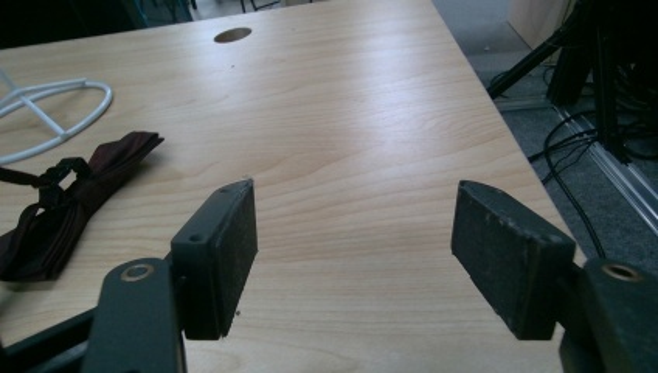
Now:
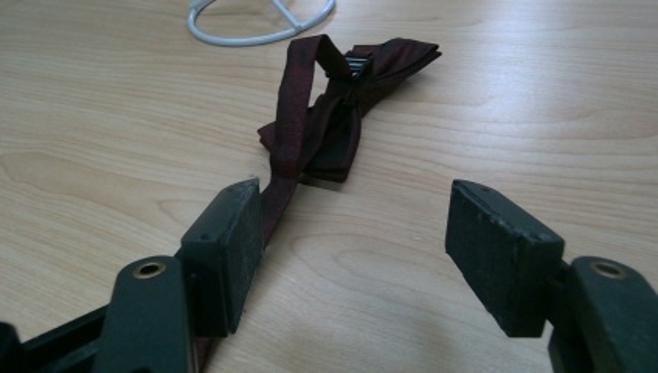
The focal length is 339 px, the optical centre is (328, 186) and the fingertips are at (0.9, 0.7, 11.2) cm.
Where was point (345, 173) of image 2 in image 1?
[55, 270]
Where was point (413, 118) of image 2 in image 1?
[141, 200]
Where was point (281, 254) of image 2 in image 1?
out of view
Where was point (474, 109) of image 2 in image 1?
[192, 179]
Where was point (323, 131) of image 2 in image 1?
[19, 241]
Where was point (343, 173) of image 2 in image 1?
[50, 271]
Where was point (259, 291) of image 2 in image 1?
out of view
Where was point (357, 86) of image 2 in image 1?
[73, 188]
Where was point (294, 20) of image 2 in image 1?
[59, 129]
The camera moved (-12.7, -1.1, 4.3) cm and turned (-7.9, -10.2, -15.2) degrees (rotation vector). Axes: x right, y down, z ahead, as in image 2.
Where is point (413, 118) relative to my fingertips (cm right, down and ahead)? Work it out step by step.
In image 1: (141, 200)
Lens distortion: small
Corrected for the turn = (141, 200) rotated by (7.9, 10.2, 15.2) degrees = (220, 115)
Parallax in x = 220 - 413 = -193 px
Pixels from centre = 220 - 328 = -108 px
Depth = (focal length * move right - pixels from centre * move ahead) / parallax = (339 * (-12.7) - (-108) * 4.3) / (-193) = (-4305.3 - (-464.4)) / (-193) = -3840.9 / (-193) = 19.9 cm
Right of the camera = (x - centre x) * depth / focal length = (413 - 328) * 19.9 / 339 = 5.0 cm
Down from the camera = (y - centre y) * depth / focal length = (118 - 186) * 19.9 / 339 = -4.0 cm
Offset = (right, down, depth) - fingertips = (5.0, -4.0, 19.9) - (0.9, 0.7, 11.2) = (4.1, -4.7, 8.7) cm
Between the fingers? no
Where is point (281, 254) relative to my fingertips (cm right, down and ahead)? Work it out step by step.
In image 1: out of view, so can't triangulate
Estimated depth ~ 14.7 cm
Right of the camera = (x - centre x) * depth / focal length = (281 - 328) * 14.7 / 339 = -2.0 cm
Down from the camera = (y - centre y) * depth / focal length = (254 - 186) * 14.7 / 339 = 2.9 cm
Offset = (right, down, depth) - fingertips = (-2.0, 2.9, 14.7) - (0.9, 0.7, 11.2) = (-2.9, 2.2, 3.5) cm
Between the fingers? no
